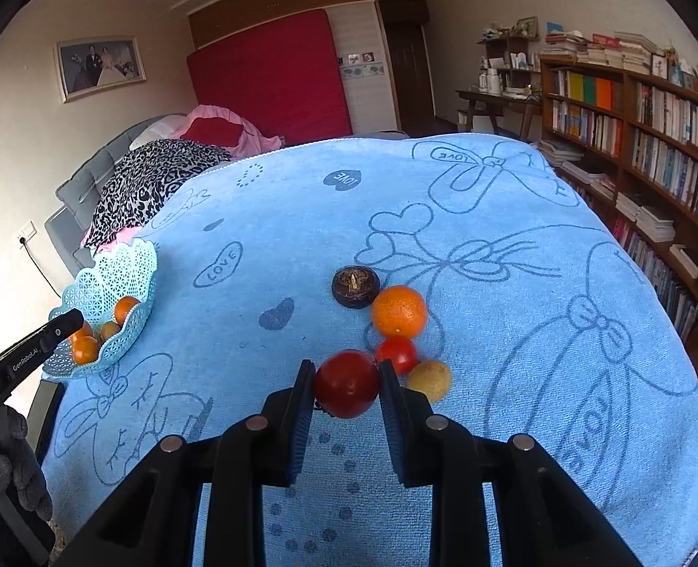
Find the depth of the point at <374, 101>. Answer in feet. Around 10.2 feet.
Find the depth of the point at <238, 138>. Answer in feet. Around 6.0 feet.
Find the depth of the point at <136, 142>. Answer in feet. Around 4.9 feet.
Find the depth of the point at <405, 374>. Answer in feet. Around 0.6 feet.
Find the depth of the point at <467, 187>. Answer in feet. Around 1.1 feet.
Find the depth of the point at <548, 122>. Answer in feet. Around 4.7 feet.
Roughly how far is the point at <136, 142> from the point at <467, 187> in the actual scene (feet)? ~7.4 feet
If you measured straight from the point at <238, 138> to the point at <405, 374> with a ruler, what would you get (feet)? Around 7.1 feet.
